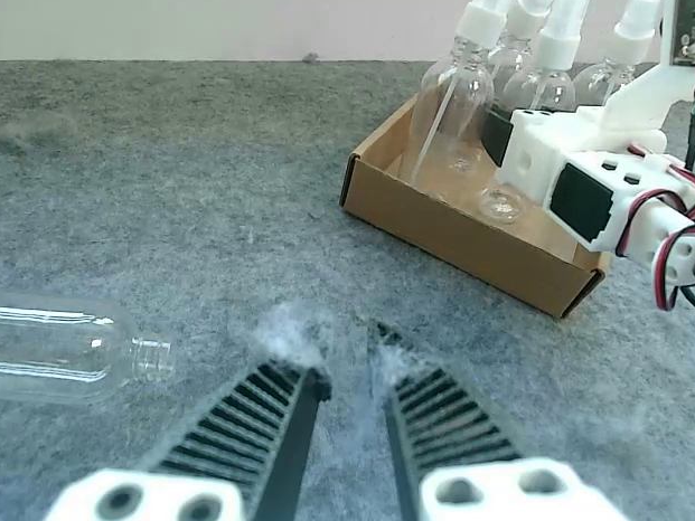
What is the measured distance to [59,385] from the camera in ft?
0.680

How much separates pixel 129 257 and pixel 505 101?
0.778 feet

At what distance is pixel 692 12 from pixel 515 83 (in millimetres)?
115

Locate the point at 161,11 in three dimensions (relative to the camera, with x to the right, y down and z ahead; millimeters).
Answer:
(-146, -195, 397)

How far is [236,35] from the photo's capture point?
0.432 metres

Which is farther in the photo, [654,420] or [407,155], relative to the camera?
[407,155]

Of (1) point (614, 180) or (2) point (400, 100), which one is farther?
(2) point (400, 100)

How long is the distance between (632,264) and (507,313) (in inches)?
4.61

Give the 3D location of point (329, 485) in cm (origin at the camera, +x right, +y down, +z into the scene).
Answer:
(-0.7, 8.9, 19.9)

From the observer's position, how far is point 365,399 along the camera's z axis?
229 mm

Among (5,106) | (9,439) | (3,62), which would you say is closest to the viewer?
(9,439)

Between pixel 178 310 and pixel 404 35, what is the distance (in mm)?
372

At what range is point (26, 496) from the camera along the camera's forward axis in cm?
17.6

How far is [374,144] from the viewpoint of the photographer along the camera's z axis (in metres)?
0.309

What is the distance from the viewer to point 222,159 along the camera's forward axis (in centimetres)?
33.6

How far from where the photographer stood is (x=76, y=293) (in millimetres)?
240

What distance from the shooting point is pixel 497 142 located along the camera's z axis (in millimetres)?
279

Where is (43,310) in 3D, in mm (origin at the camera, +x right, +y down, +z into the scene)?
(-138, 23, 230)

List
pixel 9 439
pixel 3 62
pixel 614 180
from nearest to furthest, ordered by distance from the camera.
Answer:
1. pixel 9 439
2. pixel 614 180
3. pixel 3 62

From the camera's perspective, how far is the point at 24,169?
294mm

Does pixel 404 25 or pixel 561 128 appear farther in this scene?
pixel 404 25

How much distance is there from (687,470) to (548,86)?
0.694ft

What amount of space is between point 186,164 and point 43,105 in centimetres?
11.2
